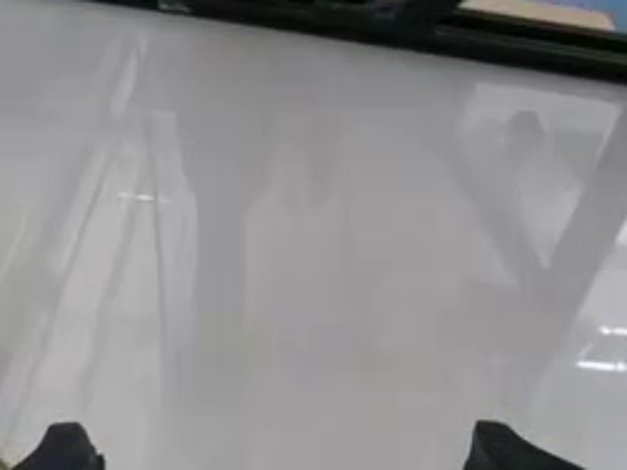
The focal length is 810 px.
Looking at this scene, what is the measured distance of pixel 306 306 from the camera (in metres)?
0.403

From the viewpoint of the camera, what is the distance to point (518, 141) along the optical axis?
23.64 inches

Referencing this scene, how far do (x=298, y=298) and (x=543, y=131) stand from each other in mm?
294

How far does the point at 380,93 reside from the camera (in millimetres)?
625

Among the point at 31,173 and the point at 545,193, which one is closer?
the point at 31,173

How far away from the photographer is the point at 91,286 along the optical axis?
1.260 feet

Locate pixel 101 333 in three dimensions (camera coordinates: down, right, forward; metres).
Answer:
(0.045, -0.097, 0.359)

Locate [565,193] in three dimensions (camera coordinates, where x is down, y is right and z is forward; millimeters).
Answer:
(-24, 159, 550)

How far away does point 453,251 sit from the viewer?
46.9 centimetres

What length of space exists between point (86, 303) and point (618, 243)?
12.55 inches

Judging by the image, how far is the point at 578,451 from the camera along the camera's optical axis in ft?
1.173

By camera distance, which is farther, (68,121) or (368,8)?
(368,8)

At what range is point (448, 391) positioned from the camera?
373 millimetres

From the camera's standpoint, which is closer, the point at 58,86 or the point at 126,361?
the point at 126,361

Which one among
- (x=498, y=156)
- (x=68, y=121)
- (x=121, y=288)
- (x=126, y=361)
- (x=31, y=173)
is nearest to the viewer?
(x=126, y=361)

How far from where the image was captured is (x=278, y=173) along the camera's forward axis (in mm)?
505

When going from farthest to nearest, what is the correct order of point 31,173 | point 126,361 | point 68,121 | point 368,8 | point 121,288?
point 368,8 → point 68,121 → point 31,173 → point 121,288 → point 126,361

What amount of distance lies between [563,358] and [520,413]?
5.2 cm

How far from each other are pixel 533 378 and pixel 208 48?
376 millimetres

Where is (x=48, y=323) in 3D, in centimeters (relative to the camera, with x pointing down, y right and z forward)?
(4.0, -12.1, 35.6)

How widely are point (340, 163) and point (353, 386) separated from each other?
0.652ft

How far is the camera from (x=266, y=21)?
69.0 cm

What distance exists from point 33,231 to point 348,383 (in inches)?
7.15
